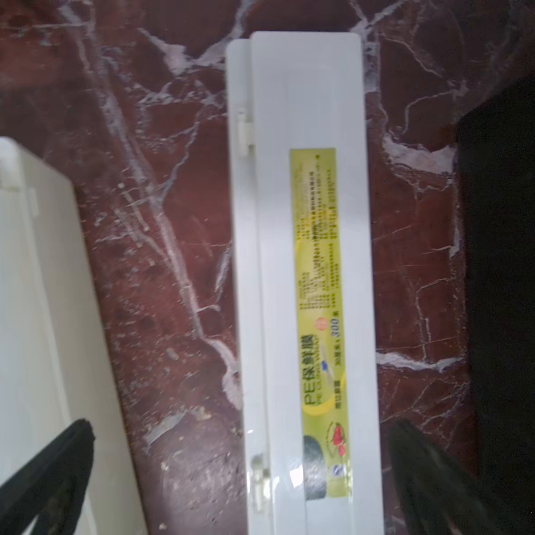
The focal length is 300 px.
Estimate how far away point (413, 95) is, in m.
0.236
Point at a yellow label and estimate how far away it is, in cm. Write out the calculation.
Pixel: (322, 377)
Opposite edges: (297, 324), (343, 322)
Apparent size = √((343 - 297)² + (324 - 322)²) = 46 px
Physical size ≈ 3.0 cm
Distance from the camera = focal length × physical size / apparent size = 300 × 3.0 / 46 = 19.6 cm
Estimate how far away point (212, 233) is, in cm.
22.3
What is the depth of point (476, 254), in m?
0.225
